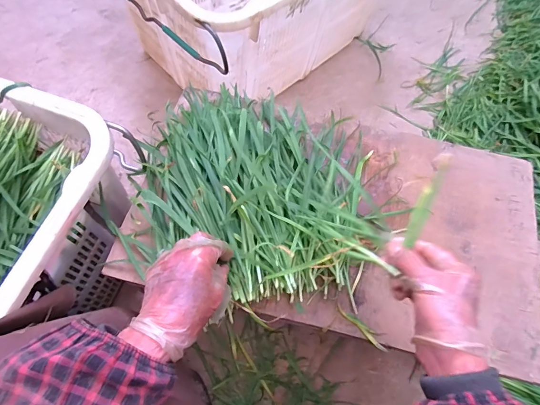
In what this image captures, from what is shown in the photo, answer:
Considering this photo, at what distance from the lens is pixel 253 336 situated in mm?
715

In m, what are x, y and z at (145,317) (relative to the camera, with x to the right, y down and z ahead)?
(-0.118, 0.109, 0.331)

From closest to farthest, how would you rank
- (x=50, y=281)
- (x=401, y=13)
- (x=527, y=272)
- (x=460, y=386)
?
(x=460, y=386), (x=50, y=281), (x=527, y=272), (x=401, y=13)

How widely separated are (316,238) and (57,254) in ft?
1.096

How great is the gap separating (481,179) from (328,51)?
0.566m

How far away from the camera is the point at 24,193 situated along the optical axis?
1.668 ft

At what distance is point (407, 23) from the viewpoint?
1.080 metres

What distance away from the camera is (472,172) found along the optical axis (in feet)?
1.909

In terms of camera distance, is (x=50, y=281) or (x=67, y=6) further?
(x=67, y=6)

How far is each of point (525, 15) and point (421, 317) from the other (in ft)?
3.789

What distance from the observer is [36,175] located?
0.515 m

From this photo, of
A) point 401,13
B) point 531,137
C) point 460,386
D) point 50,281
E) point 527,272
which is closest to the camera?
point 460,386

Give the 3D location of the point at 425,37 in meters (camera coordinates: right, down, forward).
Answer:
(0.472, -0.501, 1.065)

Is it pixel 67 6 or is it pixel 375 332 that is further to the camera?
pixel 67 6

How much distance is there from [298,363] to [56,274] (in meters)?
0.461

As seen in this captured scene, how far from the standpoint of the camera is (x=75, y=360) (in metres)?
0.277

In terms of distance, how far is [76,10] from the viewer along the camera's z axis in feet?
3.302

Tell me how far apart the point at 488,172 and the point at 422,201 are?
27.5 cm

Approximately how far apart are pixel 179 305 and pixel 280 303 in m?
0.187

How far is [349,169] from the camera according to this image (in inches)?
22.82

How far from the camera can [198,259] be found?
0.358 m

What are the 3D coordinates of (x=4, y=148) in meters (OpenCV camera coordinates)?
(-0.374, -0.076, 0.492)

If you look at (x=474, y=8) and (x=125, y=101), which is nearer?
(x=125, y=101)
